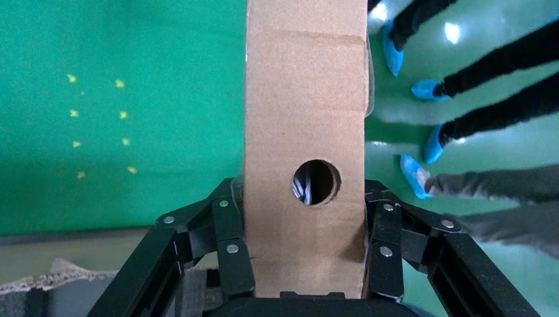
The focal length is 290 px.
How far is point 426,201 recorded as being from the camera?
1.42 meters

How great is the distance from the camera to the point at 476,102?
5.616 feet

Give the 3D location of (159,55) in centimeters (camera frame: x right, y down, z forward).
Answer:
(-24.1, -21.0, 56.5)

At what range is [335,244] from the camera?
0.375ft

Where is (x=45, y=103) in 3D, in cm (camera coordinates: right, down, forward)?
(-40.6, -10.0, 48.9)

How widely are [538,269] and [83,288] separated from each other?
2394 millimetres

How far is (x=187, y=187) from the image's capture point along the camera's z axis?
566 mm

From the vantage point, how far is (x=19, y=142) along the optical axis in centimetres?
47.0

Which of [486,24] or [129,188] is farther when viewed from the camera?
[486,24]

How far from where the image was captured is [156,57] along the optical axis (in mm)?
563

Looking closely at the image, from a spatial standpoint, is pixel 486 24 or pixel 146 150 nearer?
pixel 146 150

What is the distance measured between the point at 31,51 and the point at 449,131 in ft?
5.18

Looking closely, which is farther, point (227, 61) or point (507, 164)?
point (507, 164)

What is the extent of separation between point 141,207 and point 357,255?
0.51 m

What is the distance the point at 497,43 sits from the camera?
1.85 metres

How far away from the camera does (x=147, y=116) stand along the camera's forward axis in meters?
0.55

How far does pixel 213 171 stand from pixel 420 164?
49.43 inches

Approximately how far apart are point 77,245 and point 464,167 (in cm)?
176.9

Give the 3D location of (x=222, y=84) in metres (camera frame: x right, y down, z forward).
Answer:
(-0.124, -0.161, 0.603)

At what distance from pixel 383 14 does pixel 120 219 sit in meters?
1.50

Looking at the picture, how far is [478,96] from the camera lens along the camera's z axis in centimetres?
172.5
